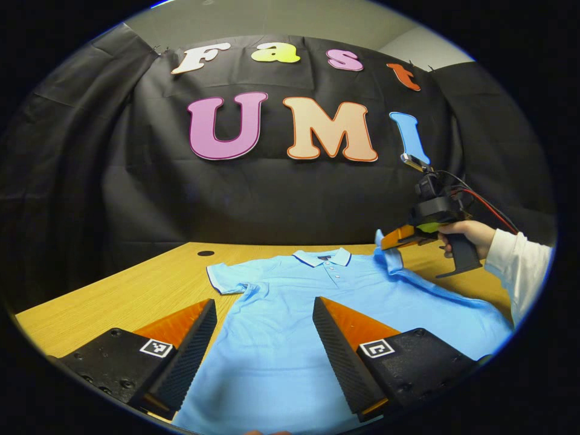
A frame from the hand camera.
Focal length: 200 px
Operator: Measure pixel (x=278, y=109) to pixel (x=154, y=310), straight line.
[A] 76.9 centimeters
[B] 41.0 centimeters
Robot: A
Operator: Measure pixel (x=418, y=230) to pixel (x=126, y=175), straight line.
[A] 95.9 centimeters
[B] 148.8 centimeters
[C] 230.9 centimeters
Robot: A
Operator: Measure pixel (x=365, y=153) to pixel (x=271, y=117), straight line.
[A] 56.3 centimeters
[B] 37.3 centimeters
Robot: B
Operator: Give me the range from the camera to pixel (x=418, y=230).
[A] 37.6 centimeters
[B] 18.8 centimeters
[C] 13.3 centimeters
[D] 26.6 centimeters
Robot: D
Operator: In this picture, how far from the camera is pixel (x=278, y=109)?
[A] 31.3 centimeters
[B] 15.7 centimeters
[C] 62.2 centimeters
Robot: C
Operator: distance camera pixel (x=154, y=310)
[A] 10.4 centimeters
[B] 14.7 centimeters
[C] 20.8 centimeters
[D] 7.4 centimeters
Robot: C
